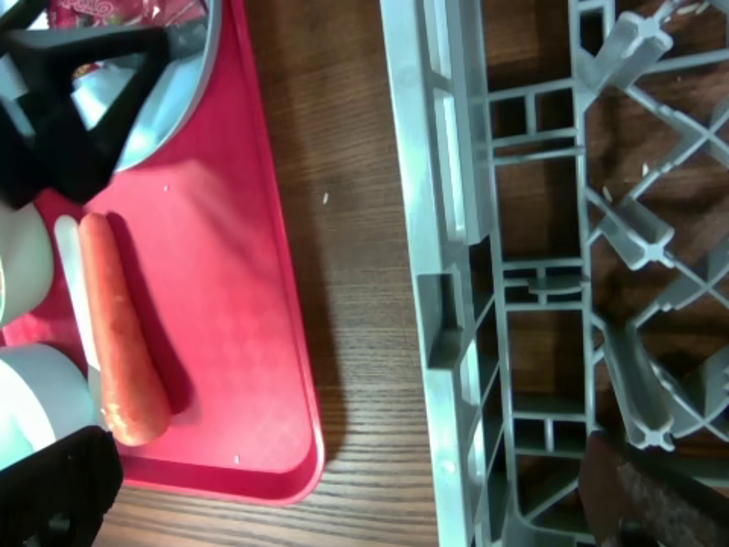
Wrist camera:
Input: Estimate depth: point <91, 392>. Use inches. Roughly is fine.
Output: 13 in
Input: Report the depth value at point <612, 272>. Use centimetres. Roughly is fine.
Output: 21 cm
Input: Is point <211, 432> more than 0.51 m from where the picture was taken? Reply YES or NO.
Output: NO
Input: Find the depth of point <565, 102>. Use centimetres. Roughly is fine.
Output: 20 cm
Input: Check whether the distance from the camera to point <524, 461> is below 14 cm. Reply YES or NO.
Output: NO
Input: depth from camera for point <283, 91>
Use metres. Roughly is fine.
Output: 0.25 m
